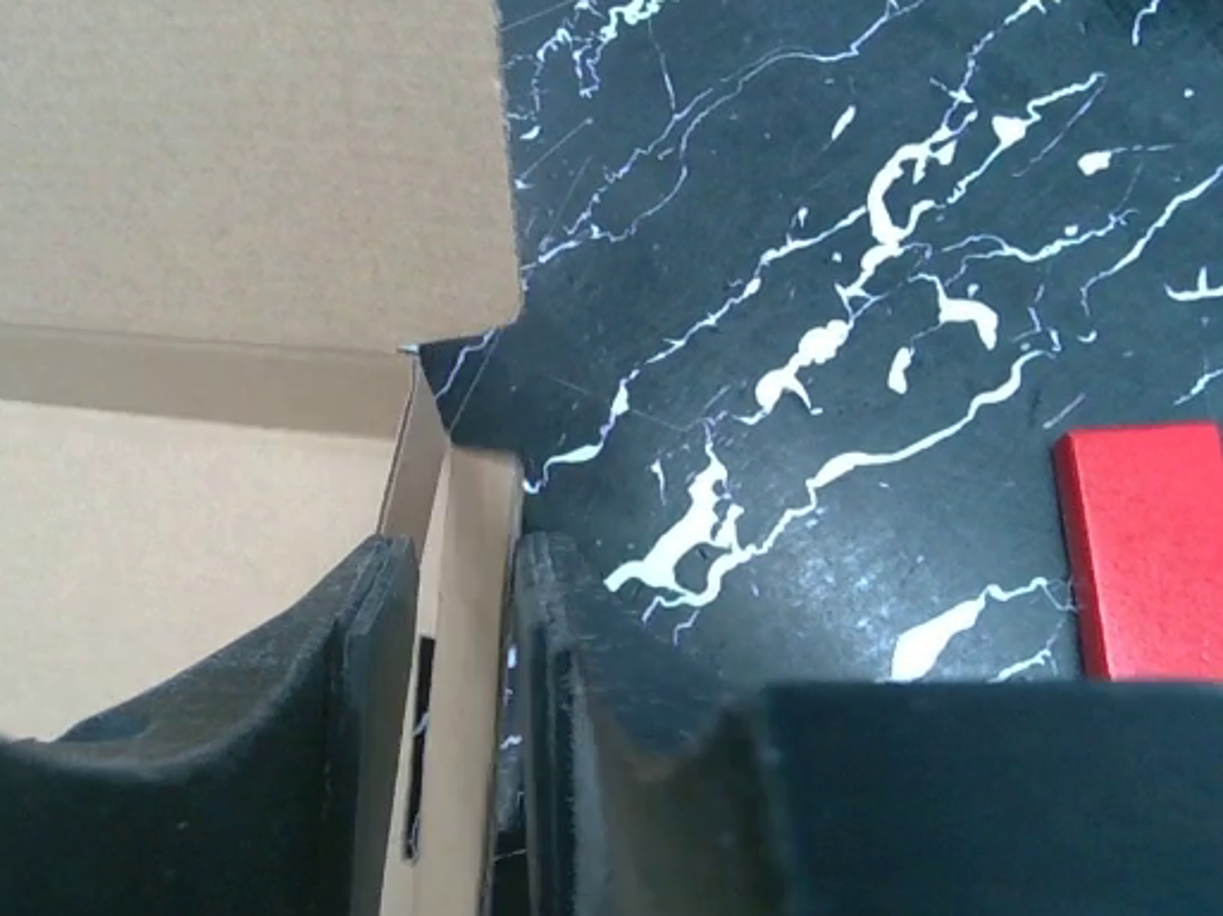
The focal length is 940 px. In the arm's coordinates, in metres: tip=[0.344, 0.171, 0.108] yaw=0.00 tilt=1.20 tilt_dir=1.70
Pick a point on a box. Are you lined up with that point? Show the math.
Box: pixel (122, 158)
Going straight down, the gripper lands at: (584, 620)
Error right in the picture: about -0.044 m
Error up in the picture: about 0.059 m
Picture right, in the arm's axes = (cos(yaw), sin(yaw)) = (cos(0.00), sin(0.00)) = (1.000, 0.000)
Picture up, in the arm's axes = (-sin(yaw), cos(yaw)) = (0.000, 1.000)
Move = error right * picture right + error up * picture up = -0.044 * (1.000, 0.000) + 0.059 * (0.000, 1.000) = (-0.044, 0.059) m
New position = tip + move = (0.344, 0.171) + (-0.044, 0.059) = (0.300, 0.230) m
Length of the move = sqrt((-0.044)^2 + 0.059^2) = 0.074 m
Lined up (within 0.02 m)? 0.074 >= 0.02, so no
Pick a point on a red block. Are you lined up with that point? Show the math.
Red block: pixel (1145, 492)
Going straight down, the gripper lands at: (584, 620)
Error right in the picture: about 0.122 m
Error up in the picture: about 0.018 m
Picture right, in the arm's axes = (cos(yaw), sin(yaw)) = (cos(0.00), sin(0.00)) = (1.000, 0.000)
Picture up, in the arm's axes = (-sin(yaw), cos(yaw)) = (0.000, 1.000)
Move = error right * picture right + error up * picture up = 0.122 * (1.000, 0.000) + 0.018 * (0.000, 1.000) = (0.122, 0.018) m
New position = tip + move = (0.344, 0.171) + (0.122, 0.018) = (0.466, 0.189) m
Length of the move = sqrt(0.122^2 + 0.018^2) = 0.123 m
Lined up (within 0.02 m)? 0.123 >= 0.02, so no
